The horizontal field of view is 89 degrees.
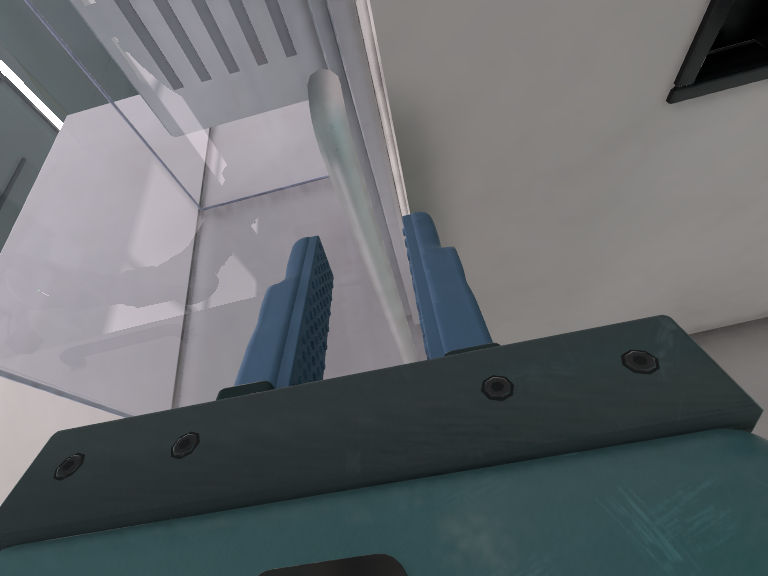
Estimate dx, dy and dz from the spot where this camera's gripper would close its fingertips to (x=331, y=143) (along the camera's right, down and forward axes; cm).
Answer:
(-1.3, -3.9, -0.3)

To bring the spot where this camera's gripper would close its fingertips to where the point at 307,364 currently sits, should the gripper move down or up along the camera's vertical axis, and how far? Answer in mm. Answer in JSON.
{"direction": "down", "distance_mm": 36}

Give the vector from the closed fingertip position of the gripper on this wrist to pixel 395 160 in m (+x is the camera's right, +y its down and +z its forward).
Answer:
(0.013, -0.051, 0.052)

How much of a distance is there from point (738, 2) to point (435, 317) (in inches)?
7.47

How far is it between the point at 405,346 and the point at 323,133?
191mm

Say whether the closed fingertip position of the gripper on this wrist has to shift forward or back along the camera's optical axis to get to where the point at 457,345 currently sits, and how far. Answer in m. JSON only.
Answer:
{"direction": "back", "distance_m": 0.067}

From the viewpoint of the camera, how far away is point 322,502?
0.051 metres

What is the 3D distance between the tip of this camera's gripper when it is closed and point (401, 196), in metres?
0.086

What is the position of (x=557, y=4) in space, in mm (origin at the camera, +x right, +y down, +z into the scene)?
(59, -97, 134)

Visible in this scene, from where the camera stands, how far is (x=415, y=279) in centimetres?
11.0

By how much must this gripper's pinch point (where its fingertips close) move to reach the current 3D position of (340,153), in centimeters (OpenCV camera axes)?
(-1.0, -3.6, -0.1)

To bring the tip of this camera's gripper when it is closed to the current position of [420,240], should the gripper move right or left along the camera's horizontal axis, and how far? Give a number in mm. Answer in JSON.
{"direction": "right", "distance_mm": 19}

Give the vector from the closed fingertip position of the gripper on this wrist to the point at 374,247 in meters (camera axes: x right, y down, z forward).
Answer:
(0.002, -0.005, 0.048)

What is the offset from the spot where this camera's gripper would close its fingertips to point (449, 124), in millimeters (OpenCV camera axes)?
(35, -54, 14)

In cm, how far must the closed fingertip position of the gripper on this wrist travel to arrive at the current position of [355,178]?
3.1

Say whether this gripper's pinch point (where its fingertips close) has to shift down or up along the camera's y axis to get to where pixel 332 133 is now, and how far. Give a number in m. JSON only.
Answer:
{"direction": "up", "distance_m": 0.042}

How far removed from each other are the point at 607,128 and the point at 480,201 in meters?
0.065

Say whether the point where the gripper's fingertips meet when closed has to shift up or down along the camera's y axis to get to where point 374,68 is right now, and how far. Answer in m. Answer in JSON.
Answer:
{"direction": "up", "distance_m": 0.076}

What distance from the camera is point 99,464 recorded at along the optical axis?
0.064 meters

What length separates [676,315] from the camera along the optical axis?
1.269 feet
